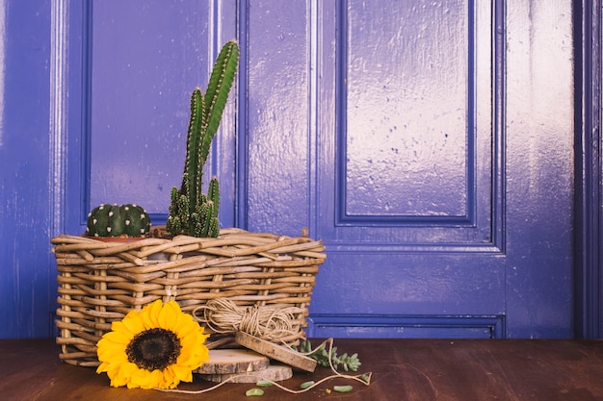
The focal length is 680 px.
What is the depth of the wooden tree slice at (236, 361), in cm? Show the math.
Edge pixels: (196, 369), (268, 367)
Physical span ≈ 10.6 cm
Span in pixels = √((268 - 196)² + (369 - 367)²) = 72 px
Depth = focal length · physical span / span in pixels = 680 · 10.6 / 72 = 100.1 cm
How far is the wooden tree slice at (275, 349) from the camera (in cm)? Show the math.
Edge pixels: (234, 336), (316, 367)
Physical span ≈ 13.1 cm
Span in pixels = √((316 - 234)² + (367 - 336)²) = 88 px
Depth = focal length · physical span / span in pixels = 680 · 13.1 / 88 = 101.2 cm
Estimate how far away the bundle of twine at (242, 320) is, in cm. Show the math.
Edge pixels: (193, 312), (304, 327)
Physical span ≈ 17.6 cm
Span in pixels = √((304 - 193)² + (327 - 312)²) = 112 px
Depth = focal length · physical span / span in pixels = 680 · 17.6 / 112 = 106.9 cm
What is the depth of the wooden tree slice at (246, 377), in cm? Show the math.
Edge pixels: (200, 378), (292, 372)
Physical span ≈ 14.0 cm
Span in pixels = √((292 - 200)² + (378 - 372)²) = 92 px
Depth = focal length · physical span / span in pixels = 680 · 14.0 / 92 = 103.5 cm
